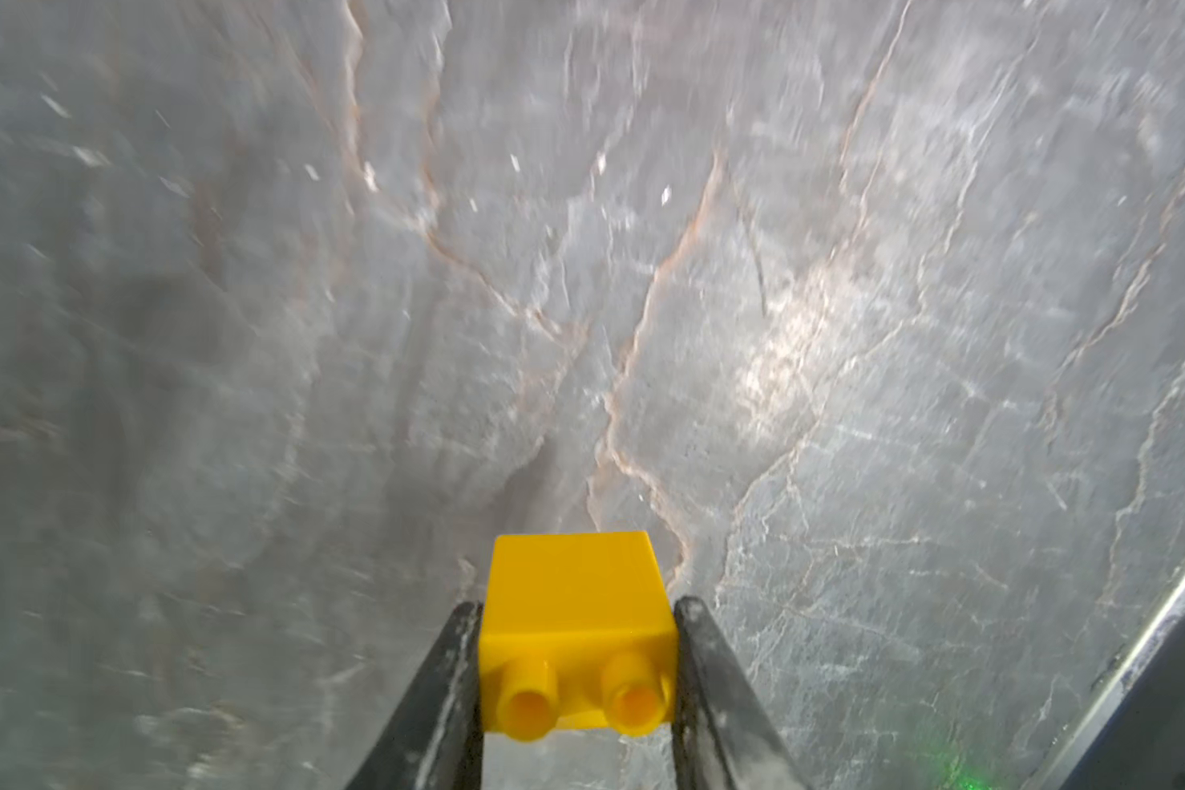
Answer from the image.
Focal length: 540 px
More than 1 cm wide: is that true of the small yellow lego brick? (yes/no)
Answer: Yes
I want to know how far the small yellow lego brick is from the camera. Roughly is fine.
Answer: 8 cm
